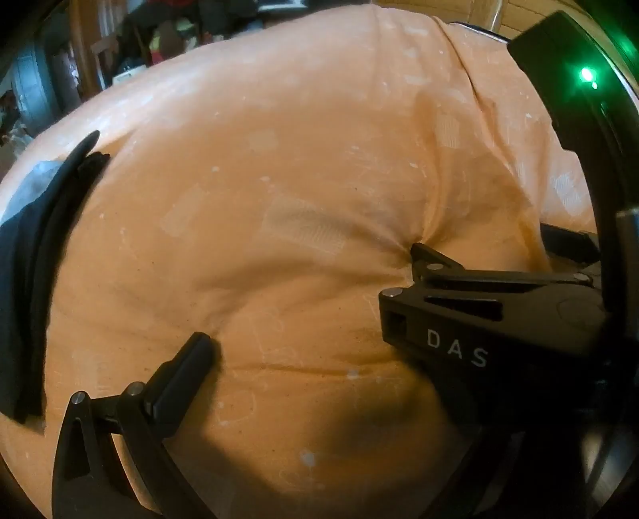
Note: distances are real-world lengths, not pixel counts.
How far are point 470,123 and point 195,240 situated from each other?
19.0 cm

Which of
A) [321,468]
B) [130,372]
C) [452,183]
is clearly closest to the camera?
[321,468]

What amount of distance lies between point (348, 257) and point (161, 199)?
0.106 meters

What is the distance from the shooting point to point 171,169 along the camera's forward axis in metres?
0.123

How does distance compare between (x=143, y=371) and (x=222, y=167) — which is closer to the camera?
(x=143, y=371)

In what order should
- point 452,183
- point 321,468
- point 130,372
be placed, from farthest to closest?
point 452,183, point 130,372, point 321,468

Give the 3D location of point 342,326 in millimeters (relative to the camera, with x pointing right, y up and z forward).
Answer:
(9, -25, 89)

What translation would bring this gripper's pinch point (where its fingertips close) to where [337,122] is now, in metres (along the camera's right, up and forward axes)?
(0.012, 0.120, 0.005)

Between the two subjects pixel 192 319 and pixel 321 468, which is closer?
pixel 321 468

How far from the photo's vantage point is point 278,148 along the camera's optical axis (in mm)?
125

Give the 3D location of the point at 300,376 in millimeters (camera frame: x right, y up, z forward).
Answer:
(-7, -43, 81)

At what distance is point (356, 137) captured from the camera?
130 millimetres

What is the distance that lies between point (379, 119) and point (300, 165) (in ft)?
0.224

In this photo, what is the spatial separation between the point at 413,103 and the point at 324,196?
117 mm

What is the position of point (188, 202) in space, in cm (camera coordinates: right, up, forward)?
(-6.8, 2.9, 11.2)

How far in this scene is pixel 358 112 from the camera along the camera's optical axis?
0.462 ft

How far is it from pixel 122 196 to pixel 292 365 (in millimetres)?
148

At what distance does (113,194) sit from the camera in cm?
12.0

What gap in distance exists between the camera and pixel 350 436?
0.220 ft

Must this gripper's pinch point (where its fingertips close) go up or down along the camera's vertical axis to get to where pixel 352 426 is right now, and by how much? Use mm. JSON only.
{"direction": "down", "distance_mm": 23}

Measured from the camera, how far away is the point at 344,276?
0.096 metres

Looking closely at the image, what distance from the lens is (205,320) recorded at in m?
0.092

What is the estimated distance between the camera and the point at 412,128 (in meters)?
0.134

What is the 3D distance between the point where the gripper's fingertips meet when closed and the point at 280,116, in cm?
13.0

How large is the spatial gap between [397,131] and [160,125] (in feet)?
0.602

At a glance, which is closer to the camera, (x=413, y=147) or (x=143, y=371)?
(x=143, y=371)

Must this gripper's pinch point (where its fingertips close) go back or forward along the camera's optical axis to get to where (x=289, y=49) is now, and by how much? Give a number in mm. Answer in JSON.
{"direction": "forward", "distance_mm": 70}
